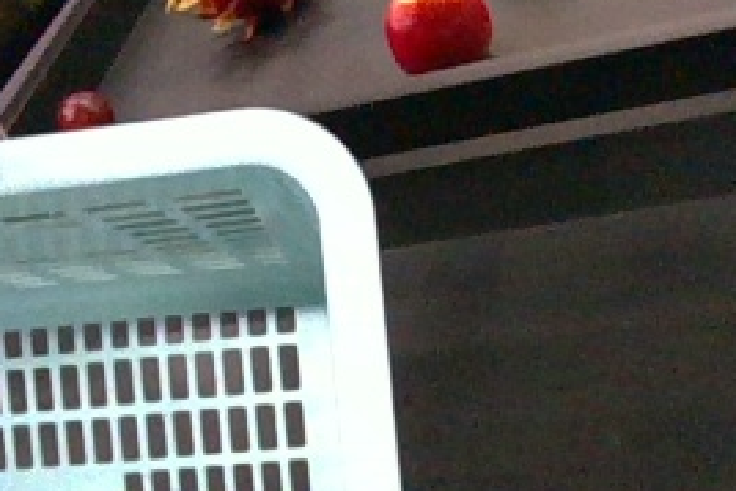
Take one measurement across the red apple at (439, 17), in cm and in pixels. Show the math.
Physical size ≈ 9.6 cm
Opposite edges: (385, 31), (486, 6)
Size in pixels = √((486 - 385)² + (31 - 6)²) = 104 px
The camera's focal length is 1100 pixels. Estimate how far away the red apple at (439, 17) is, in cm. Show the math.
Distance = focal length · physical size / size in pixels = 1100 · 9.6 / 104 = 101.5 cm
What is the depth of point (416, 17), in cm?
100.1
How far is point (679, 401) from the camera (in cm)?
63.3
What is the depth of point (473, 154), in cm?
76.6
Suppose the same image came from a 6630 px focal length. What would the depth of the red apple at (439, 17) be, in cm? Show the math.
Distance = focal length · physical size / size in pixels = 6630 · 9.6 / 104 = 612.0 cm
